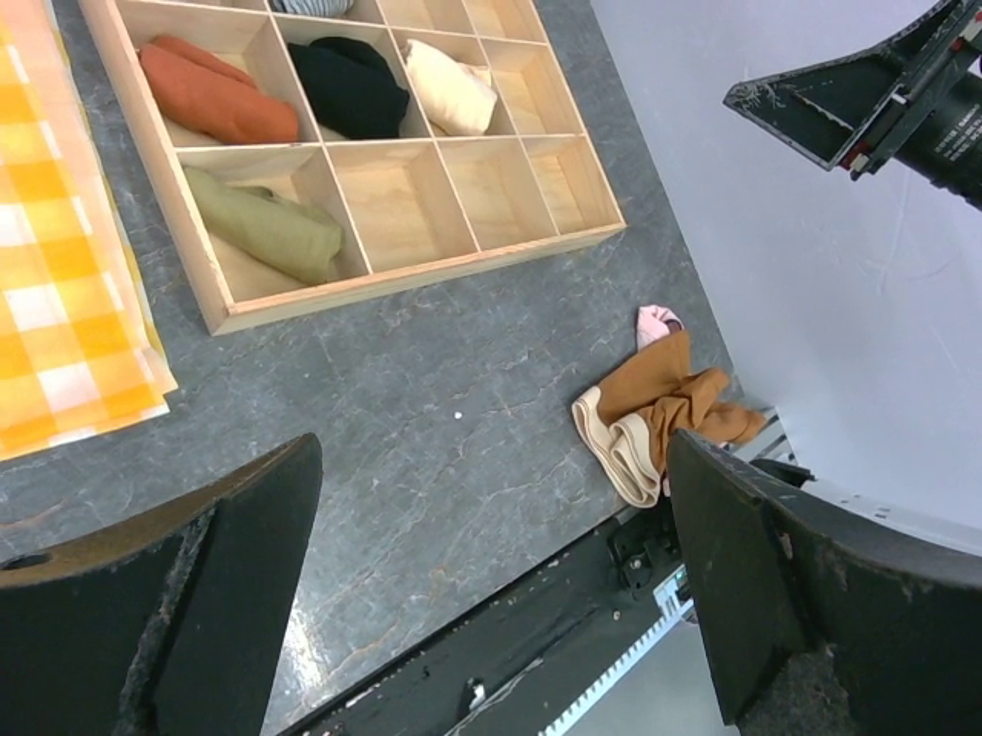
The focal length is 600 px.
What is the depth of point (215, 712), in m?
0.094
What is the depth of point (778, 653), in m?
0.090
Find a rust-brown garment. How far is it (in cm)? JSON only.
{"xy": [206, 98], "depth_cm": 41.4}
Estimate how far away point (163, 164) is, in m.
0.391
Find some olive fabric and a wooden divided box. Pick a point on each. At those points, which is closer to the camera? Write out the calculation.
Olive fabric: at (295, 238), depth: about 42.8 cm
Wooden divided box: at (431, 206), depth: about 54.8 cm
Depths: 42.8 < 54.8
Answer: olive fabric
